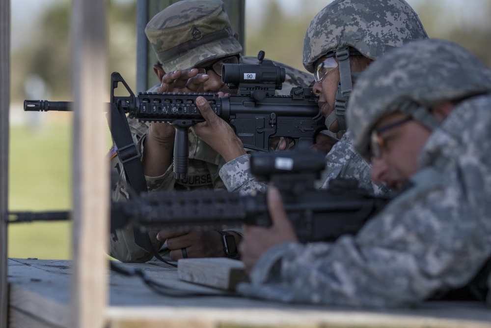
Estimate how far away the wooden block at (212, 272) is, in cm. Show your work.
Endpoints: (177, 268), (247, 276)
Actual size ≈ 26.0 cm
Apparent size = √((247 − 177)² + (276 − 268)²) = 70 px
Focal length ≈ 1370 px
Distance = focal length × actual size ÷ apparent size = 1370 × 26.0 ÷ 70 = 508.9 cm
